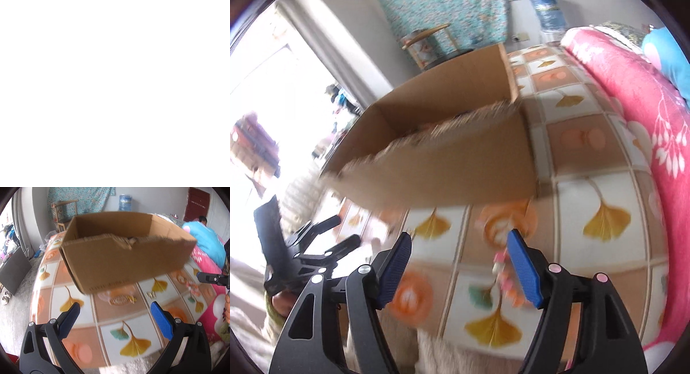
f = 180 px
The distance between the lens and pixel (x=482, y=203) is 20 cm.
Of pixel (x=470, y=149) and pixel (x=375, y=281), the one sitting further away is pixel (x=470, y=149).
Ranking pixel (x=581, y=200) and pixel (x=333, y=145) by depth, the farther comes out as pixel (x=333, y=145).
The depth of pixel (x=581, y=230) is 13 cm.
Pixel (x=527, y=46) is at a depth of 121 cm.
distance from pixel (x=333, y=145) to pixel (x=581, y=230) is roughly 163 cm
